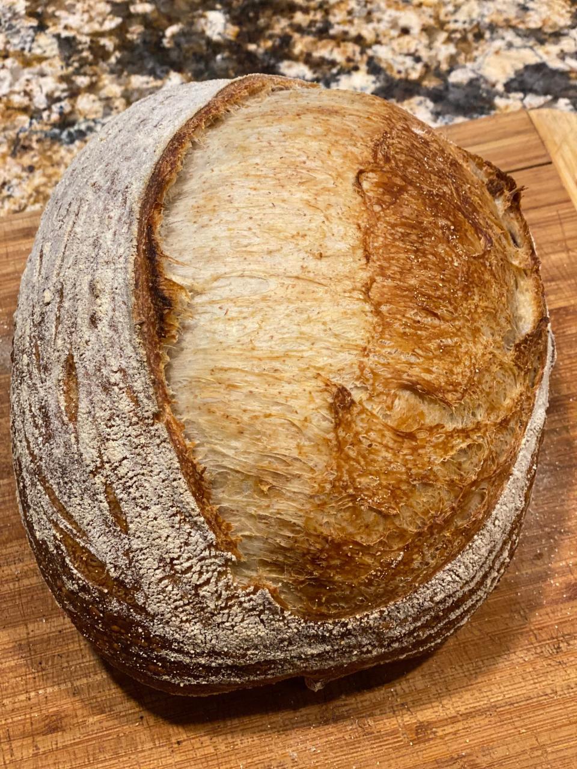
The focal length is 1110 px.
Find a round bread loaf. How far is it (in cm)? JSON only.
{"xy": [274, 384], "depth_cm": 39.8}
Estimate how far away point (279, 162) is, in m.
0.428
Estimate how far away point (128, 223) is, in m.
0.420
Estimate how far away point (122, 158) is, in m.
0.440
